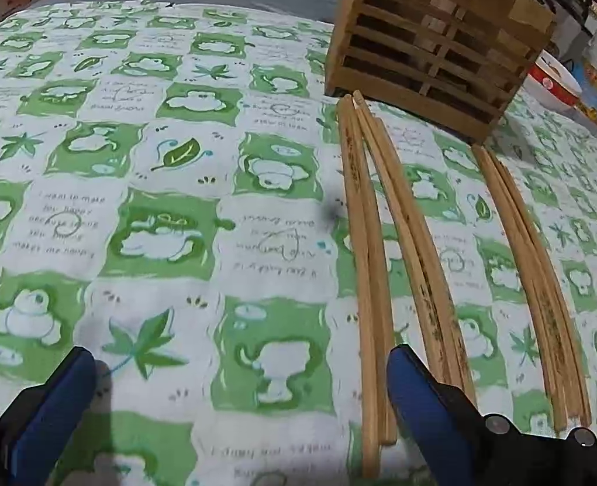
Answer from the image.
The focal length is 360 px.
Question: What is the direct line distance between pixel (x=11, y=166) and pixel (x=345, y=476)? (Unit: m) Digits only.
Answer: 0.198

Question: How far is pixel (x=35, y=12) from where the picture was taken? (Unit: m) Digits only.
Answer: 0.253

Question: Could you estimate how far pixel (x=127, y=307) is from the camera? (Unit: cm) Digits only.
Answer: 11.5

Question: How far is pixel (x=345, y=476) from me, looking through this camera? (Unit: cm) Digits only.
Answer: 10.4

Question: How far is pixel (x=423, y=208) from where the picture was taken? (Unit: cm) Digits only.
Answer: 19.5

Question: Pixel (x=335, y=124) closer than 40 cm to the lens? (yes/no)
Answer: Yes.

